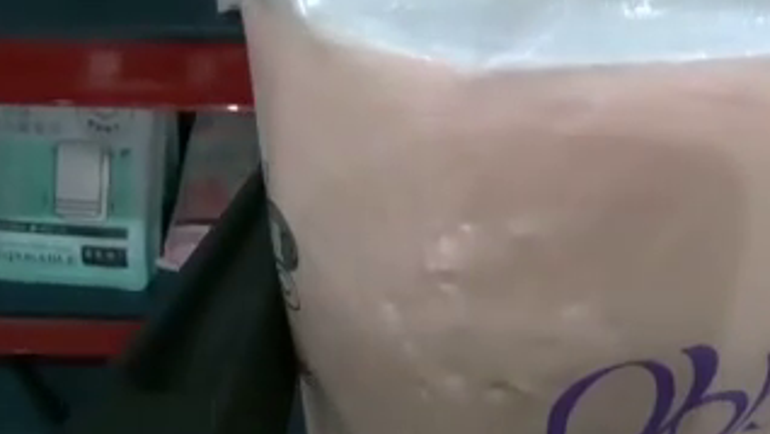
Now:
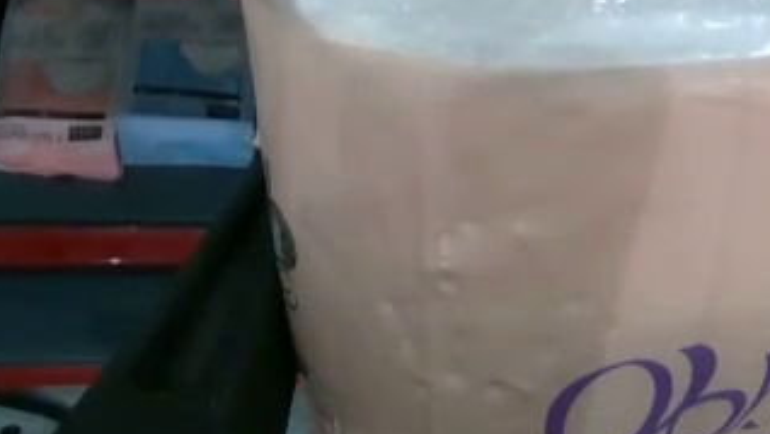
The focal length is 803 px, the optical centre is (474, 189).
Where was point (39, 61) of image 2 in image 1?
[215, 176]
